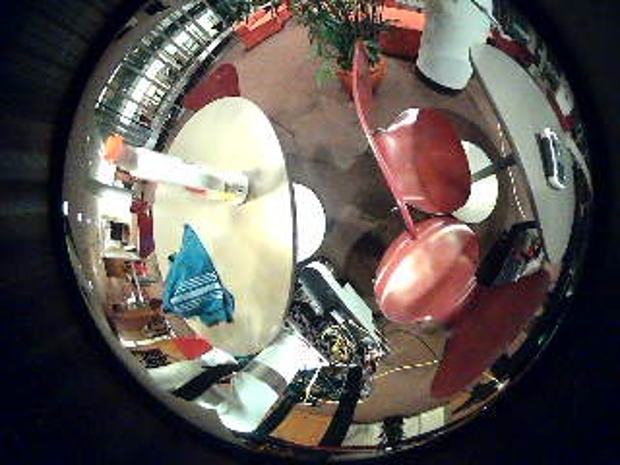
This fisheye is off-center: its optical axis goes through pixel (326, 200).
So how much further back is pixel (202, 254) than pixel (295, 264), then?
1.9 in
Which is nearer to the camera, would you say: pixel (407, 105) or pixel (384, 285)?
pixel (384, 285)
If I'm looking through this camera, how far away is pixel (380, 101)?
42.4 in
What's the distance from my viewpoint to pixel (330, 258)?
37.3 in
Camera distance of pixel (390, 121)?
40.4 in
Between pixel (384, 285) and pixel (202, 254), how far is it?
23.6 in
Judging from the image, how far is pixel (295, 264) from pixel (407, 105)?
53.7 in
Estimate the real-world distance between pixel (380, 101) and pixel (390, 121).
8.7 in
